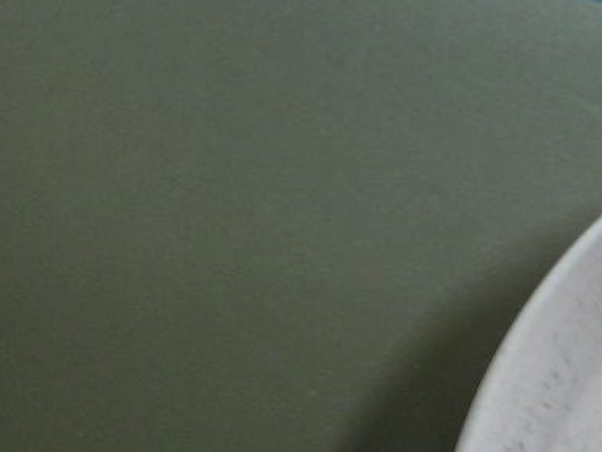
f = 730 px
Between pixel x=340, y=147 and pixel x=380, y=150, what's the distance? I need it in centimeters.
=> About 1.0 centimeters.
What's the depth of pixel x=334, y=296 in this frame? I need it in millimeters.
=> Estimated at 186 millimeters.
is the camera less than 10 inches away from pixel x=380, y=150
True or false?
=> True
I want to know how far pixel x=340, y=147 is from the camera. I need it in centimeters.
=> Estimated at 18.9 centimeters.
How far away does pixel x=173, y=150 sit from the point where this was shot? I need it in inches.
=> Somewhere near 7.3 inches.
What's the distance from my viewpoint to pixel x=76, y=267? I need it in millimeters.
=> That's 182 millimeters.
